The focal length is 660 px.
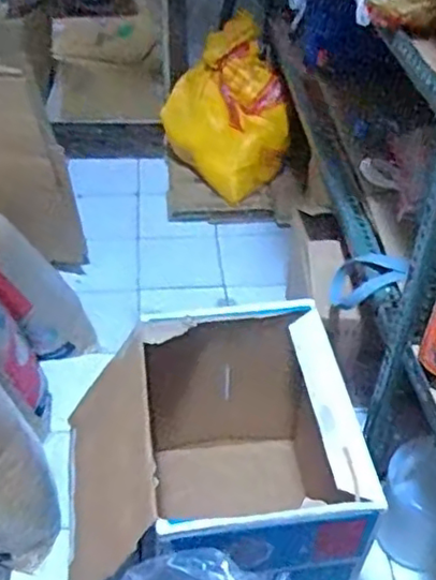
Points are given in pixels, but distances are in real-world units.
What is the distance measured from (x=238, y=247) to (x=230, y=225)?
88mm

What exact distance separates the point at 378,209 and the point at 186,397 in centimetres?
46.2

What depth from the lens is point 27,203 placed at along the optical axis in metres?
1.394

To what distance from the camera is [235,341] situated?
104.2cm

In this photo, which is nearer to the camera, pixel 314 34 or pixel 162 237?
pixel 314 34

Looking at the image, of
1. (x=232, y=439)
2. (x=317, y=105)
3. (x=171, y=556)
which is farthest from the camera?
(x=317, y=105)

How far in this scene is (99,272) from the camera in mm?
1597

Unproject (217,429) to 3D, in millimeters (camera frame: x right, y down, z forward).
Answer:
(0, 242, 1133)

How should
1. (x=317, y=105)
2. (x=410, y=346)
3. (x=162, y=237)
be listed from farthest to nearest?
1. (x=162, y=237)
2. (x=317, y=105)
3. (x=410, y=346)

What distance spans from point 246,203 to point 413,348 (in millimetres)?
1020

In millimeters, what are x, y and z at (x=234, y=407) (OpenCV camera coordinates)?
(30, 203, 1125)

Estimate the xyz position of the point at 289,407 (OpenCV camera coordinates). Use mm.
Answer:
(129, 213, 1170)

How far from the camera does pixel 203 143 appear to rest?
6.100 feet

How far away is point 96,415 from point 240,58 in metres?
1.167

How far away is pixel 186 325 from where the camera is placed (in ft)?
3.206

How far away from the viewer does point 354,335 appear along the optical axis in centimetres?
113.9

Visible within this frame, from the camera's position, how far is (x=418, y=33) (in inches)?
33.75

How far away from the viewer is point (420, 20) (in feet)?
2.789

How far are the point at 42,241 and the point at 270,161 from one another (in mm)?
657

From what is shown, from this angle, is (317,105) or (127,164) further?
(127,164)

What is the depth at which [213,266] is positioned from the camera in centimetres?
162.5

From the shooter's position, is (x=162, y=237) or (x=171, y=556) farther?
(x=162, y=237)

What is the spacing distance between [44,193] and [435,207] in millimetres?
883
